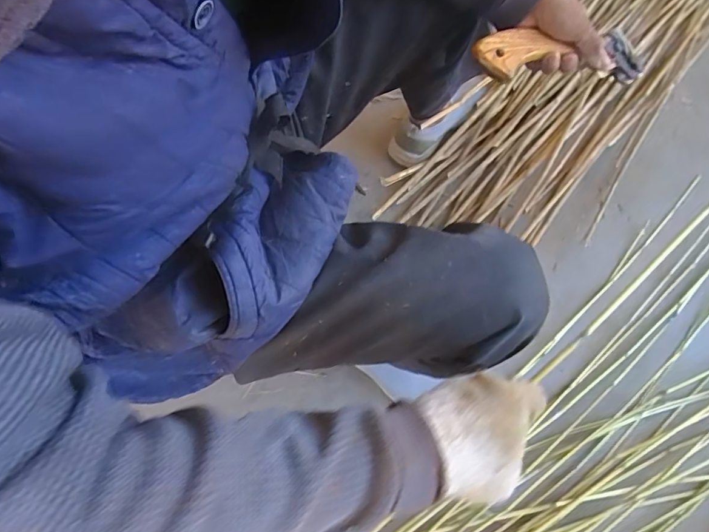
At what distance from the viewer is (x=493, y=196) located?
93.7 centimetres

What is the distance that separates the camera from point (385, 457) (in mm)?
319

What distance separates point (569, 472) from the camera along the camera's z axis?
0.798m

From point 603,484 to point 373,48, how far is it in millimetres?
775

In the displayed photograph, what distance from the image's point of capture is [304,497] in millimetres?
293

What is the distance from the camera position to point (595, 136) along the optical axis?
998 mm

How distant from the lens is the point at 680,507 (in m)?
0.765

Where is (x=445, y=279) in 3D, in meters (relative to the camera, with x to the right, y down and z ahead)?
(0.078, 0.011, 0.404)

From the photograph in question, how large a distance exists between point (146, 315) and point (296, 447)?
159mm

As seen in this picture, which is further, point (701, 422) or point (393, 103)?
point (393, 103)

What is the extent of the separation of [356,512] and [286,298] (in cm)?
16.1

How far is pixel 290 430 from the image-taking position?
0.315 m

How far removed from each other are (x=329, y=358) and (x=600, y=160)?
2.698 feet

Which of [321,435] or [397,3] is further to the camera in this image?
[397,3]

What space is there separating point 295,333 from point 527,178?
0.702 m

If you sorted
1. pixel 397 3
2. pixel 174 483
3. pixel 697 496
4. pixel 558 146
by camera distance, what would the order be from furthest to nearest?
pixel 558 146, pixel 697 496, pixel 397 3, pixel 174 483

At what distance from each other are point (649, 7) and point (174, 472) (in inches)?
55.28

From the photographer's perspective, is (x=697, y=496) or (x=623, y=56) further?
(x=697, y=496)

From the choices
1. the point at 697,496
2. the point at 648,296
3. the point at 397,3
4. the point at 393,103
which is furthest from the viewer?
the point at 393,103

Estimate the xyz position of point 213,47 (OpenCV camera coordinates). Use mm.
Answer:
(-80, -126, 278)

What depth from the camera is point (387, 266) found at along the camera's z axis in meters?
0.412

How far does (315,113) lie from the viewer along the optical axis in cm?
54.8

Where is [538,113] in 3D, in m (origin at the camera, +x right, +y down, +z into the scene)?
(0.389, -0.323, 0.983)
